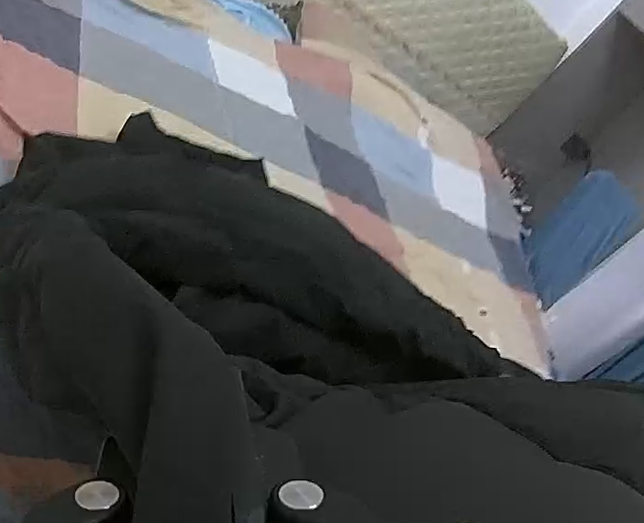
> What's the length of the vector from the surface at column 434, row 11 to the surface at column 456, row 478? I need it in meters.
1.497 m
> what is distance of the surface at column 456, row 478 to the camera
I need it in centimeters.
17.3 cm
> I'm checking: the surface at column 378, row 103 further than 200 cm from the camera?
No
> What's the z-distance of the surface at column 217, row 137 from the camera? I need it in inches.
32.8 in
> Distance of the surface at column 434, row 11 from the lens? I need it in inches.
56.6 in
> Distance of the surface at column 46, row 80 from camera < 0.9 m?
Yes
